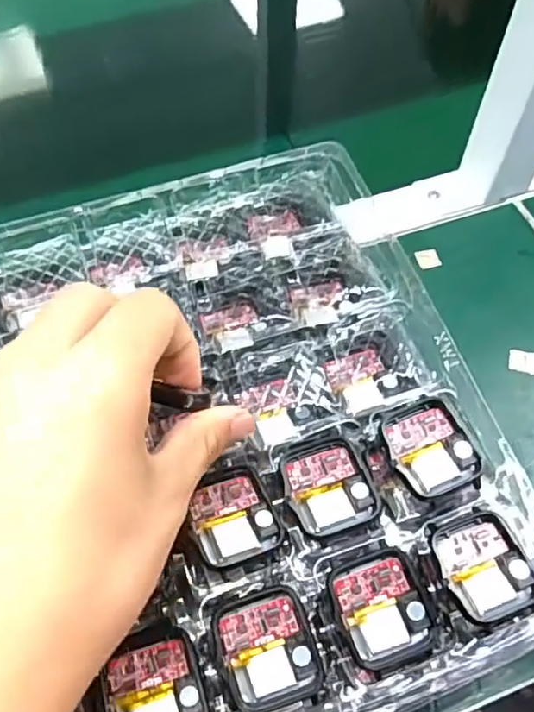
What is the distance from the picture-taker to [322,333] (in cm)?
30.3

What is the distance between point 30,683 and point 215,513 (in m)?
0.116

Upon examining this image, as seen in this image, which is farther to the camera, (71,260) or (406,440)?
(71,260)

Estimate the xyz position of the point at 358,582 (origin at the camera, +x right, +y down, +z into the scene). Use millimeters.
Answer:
(38, 93, 233)

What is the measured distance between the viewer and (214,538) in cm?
24.3

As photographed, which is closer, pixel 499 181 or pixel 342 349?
pixel 342 349

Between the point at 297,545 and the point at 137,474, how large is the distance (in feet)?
0.319

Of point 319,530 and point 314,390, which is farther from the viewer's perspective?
point 314,390

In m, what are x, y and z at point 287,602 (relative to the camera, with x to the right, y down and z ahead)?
(0.008, 0.099, 0.227)

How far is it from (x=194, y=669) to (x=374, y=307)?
193 millimetres

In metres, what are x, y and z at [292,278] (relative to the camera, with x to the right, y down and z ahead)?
(0.013, -0.040, 0.327)

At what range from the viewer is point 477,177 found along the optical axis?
0.458 m

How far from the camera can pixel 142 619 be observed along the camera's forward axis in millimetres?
240

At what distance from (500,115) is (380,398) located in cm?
24.5

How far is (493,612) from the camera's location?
23.4 centimetres

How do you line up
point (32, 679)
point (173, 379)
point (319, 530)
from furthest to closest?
point (319, 530) → point (173, 379) → point (32, 679)

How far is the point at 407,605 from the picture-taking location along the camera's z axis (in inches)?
9.08

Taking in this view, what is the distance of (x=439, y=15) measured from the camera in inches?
49.34

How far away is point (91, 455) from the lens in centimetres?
16.1

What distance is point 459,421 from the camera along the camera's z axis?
269 mm

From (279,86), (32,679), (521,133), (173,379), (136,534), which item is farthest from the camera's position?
(279,86)

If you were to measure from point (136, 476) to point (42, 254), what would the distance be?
0.207 meters
